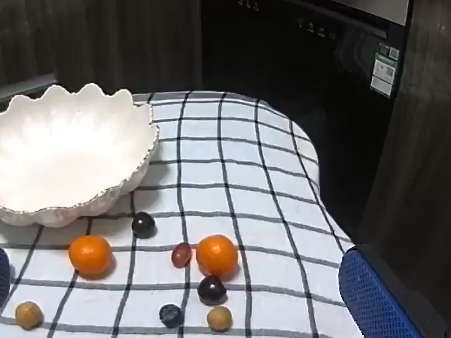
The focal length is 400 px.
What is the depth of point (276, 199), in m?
0.479
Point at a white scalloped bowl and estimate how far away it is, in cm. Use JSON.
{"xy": [50, 161], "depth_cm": 57.5}
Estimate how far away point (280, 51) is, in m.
0.807
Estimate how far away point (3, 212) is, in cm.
40.7
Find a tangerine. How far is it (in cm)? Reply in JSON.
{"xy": [217, 255], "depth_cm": 37.5}
